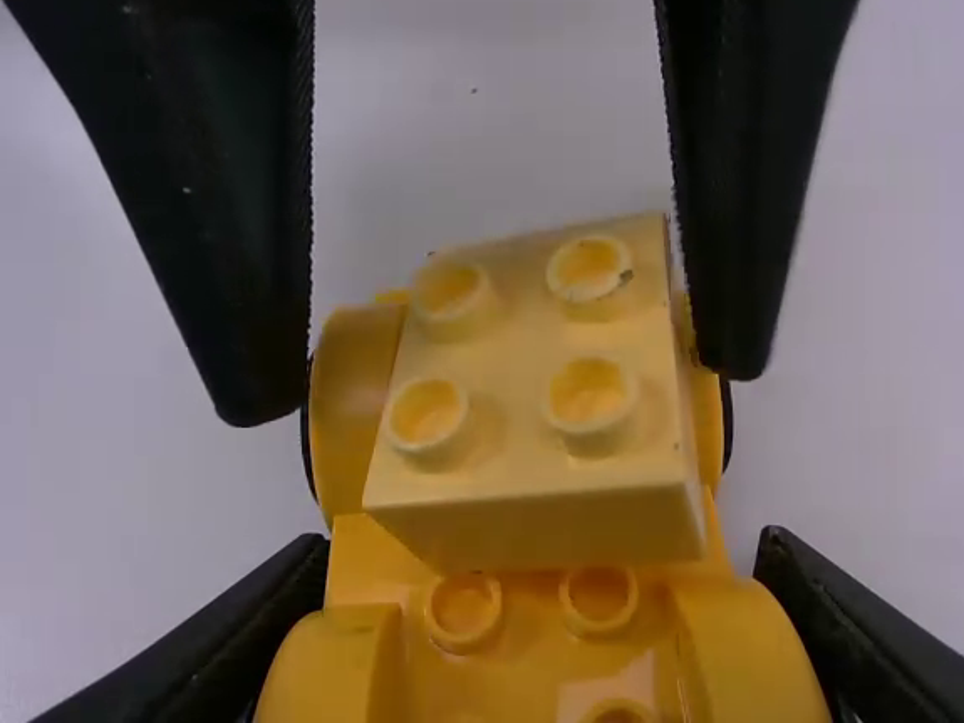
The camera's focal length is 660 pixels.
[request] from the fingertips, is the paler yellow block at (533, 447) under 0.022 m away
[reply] Nope
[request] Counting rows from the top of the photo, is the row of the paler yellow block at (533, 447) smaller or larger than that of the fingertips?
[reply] Smaller
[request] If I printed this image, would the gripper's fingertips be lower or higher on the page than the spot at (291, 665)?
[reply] Higher
